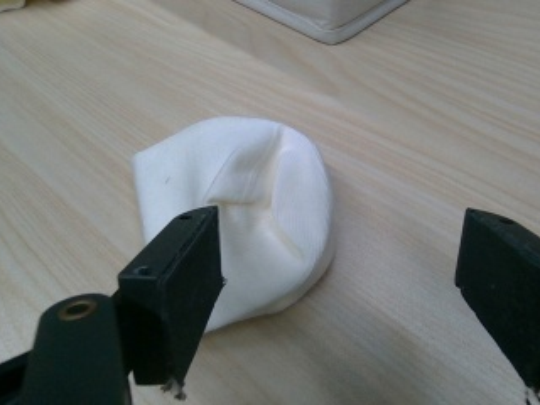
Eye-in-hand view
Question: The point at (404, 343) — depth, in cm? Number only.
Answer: 12.3

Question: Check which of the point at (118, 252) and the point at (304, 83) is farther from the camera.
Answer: point at (304, 83)

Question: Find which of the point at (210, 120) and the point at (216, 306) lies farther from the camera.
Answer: point at (210, 120)

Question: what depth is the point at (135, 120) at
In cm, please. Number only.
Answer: 20.0

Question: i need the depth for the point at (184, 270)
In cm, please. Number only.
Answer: 7.5

